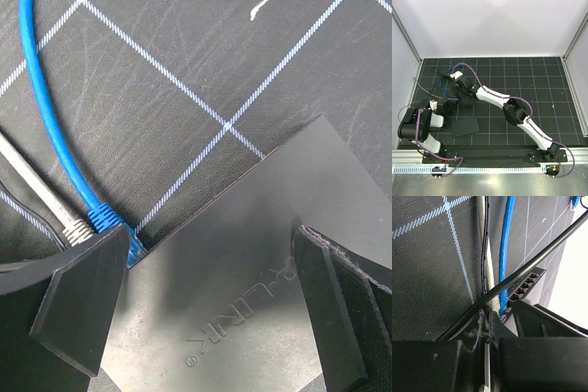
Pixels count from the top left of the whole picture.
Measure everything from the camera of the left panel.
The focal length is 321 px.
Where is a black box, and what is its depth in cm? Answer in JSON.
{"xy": [280, 188], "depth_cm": 14.5}
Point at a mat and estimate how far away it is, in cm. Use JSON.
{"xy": [199, 66], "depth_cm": 17.1}
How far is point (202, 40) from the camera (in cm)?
17.1
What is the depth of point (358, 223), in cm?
14.7
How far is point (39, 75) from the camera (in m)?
0.165
